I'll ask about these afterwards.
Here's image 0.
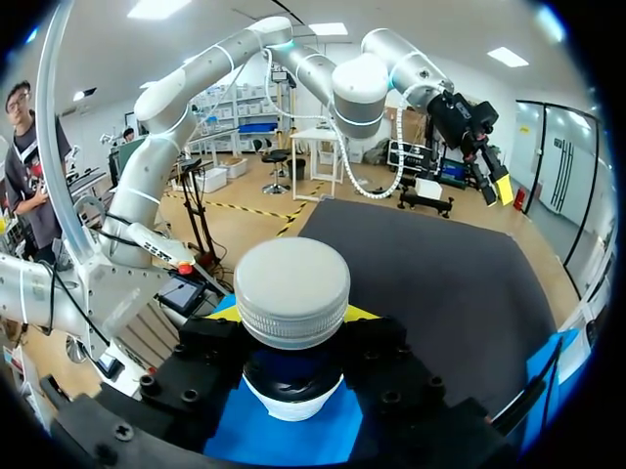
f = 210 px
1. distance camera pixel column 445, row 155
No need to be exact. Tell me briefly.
3.03 m, roughly.
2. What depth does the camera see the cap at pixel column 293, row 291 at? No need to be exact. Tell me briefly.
About 0.07 m.
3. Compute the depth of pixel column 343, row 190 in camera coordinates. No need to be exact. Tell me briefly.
2.55 m, roughly.
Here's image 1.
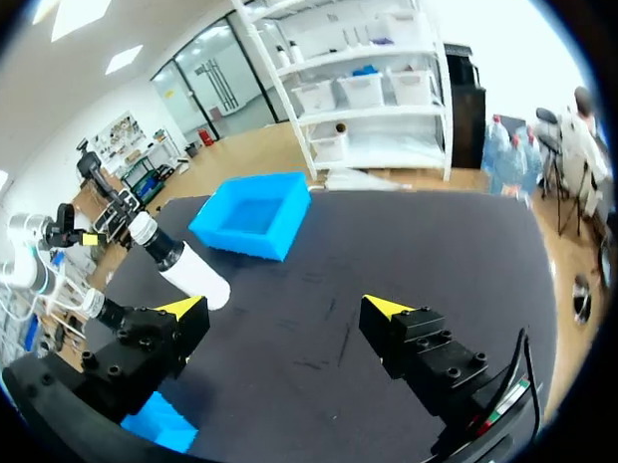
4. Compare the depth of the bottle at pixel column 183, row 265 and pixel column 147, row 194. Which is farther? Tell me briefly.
The farther one is pixel column 147, row 194.
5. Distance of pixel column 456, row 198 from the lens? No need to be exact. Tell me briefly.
0.34 m or so.
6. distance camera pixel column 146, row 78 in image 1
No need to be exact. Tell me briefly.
Close to 2.71 m.
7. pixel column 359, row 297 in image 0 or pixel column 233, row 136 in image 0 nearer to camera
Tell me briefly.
Closer: pixel column 359, row 297 in image 0
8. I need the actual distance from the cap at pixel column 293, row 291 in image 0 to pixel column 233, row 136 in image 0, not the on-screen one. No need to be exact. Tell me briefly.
Looks like 3.50 m.
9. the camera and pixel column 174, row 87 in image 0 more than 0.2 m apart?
Yes.
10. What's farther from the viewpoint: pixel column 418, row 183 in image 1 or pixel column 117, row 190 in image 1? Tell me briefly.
Pixel column 117, row 190 in image 1 is the more distant one.
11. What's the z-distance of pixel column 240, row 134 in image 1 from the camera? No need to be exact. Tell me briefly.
Somewhere near 3.70 m.
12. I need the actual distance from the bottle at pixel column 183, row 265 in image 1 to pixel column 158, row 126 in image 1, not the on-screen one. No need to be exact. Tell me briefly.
5.11 m
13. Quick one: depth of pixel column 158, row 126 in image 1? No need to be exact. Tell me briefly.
3.44 m or so.
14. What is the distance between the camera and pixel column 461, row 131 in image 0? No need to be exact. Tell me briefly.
Its depth is about 0.21 m.
